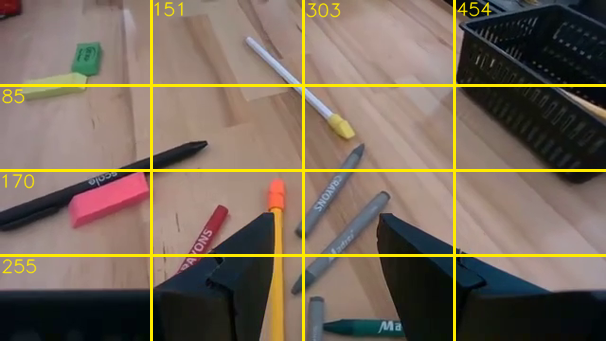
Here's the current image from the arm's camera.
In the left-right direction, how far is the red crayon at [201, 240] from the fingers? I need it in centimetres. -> left: 7.0
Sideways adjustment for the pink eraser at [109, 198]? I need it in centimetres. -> left: 13.5
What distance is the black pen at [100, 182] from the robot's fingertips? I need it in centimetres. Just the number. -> 17.3
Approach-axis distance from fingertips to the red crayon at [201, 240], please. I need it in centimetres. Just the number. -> 6.2
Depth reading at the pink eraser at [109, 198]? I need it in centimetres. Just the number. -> 19.8
